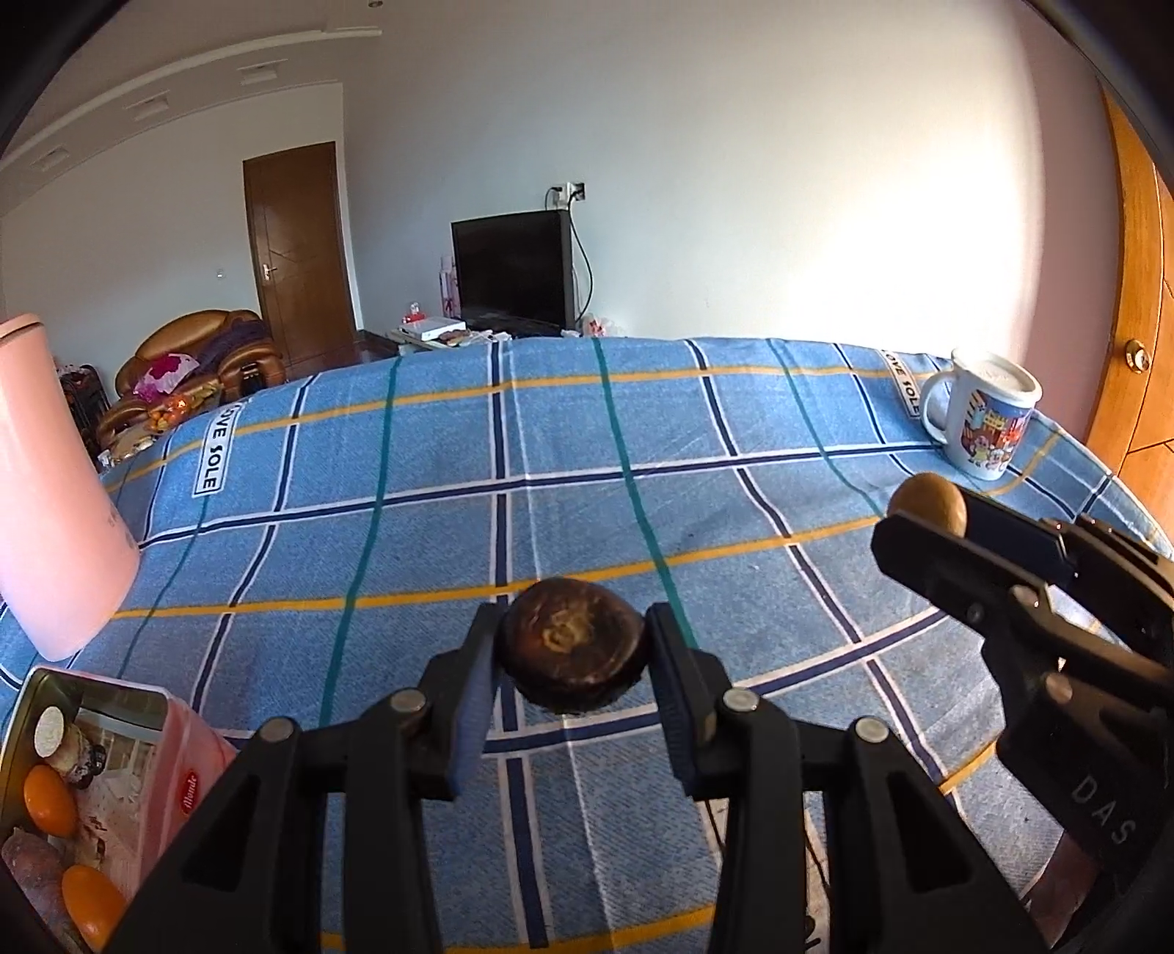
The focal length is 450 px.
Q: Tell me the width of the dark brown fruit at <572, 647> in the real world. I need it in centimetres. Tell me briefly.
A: The true width of the dark brown fruit at <572, 647> is 3.4 cm.
